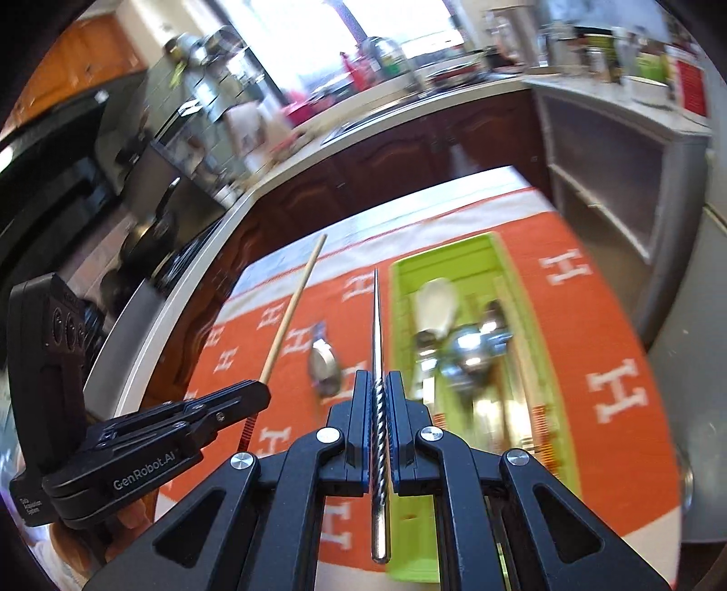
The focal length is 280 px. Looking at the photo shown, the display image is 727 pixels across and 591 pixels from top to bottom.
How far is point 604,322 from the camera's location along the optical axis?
0.634ft

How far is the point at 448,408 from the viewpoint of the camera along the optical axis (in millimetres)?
220

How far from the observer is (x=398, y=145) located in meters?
0.816

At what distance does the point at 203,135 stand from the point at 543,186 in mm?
1409

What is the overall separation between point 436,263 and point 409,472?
255 mm

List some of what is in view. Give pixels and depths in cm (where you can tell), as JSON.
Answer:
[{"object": "table", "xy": [613, 341], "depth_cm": 17.8}, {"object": "green tray", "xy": [454, 254], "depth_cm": 28.8}, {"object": "metal chopstick", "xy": [376, 318]}]

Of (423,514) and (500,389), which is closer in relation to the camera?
(423,514)

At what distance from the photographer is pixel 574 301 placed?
0.222 meters

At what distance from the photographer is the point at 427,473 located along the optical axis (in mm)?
68

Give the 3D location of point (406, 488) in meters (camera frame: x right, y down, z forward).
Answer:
(0.009, 0.050, 0.067)

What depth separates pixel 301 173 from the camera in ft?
2.911

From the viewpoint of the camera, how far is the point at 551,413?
5.94 inches

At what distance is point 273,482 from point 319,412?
8.93 inches

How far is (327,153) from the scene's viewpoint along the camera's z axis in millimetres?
837

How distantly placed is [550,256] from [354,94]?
1374 mm

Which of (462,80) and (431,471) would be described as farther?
(462,80)

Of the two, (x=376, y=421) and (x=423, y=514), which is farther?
(x=423, y=514)

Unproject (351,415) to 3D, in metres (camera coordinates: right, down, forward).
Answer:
(-0.008, 0.035, 0.089)
